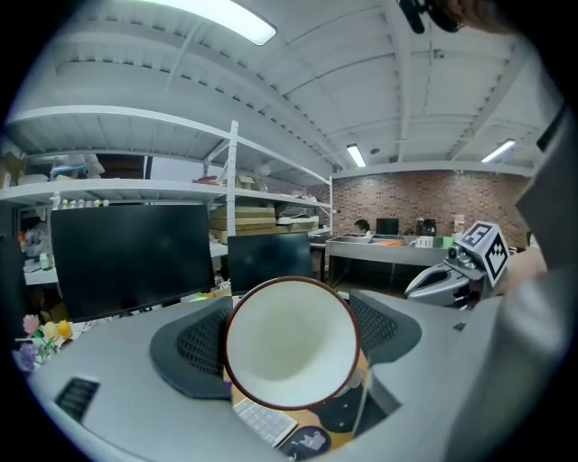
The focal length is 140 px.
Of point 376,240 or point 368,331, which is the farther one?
point 376,240

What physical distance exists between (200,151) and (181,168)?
8.527ft

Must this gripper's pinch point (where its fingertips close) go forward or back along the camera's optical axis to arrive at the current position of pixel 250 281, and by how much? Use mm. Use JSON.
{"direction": "forward", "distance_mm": 385}

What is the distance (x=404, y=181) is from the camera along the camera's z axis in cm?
267.8

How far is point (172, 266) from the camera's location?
1.284 feet

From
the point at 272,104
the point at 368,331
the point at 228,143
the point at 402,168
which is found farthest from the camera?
the point at 402,168

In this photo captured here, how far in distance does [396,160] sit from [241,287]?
4.427m

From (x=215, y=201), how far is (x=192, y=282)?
2.835 ft

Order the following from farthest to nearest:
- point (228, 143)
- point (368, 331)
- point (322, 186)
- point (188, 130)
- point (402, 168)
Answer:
point (322, 186), point (402, 168), point (228, 143), point (188, 130), point (368, 331)

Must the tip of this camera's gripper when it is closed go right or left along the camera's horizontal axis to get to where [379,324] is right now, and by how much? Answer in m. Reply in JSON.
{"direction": "right", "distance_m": 0.039}

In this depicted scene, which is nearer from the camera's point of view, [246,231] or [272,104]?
[246,231]

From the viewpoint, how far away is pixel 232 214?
902mm

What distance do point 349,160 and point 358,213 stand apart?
1488 millimetres

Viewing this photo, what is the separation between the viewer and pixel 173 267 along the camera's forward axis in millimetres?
397

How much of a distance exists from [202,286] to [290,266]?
37.8 cm

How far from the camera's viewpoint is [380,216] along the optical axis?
3.117 m

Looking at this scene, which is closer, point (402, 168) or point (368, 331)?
point (368, 331)

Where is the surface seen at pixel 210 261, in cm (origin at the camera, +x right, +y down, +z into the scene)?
(-32.7, 13.8, 51.6)

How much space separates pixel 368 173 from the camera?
314.5cm

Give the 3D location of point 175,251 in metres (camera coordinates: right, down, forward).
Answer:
(-0.411, 0.083, 0.405)

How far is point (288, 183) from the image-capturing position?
223.5 centimetres

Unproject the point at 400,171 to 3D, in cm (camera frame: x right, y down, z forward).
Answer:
(283.6, -144.2, 270.4)

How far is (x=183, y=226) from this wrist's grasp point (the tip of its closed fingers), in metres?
0.515

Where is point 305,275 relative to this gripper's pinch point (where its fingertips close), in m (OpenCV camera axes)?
(0.066, 0.152, 0.456)

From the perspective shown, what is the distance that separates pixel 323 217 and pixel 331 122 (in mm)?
2683

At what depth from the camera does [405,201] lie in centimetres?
271.3

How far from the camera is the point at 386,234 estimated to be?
2.680m
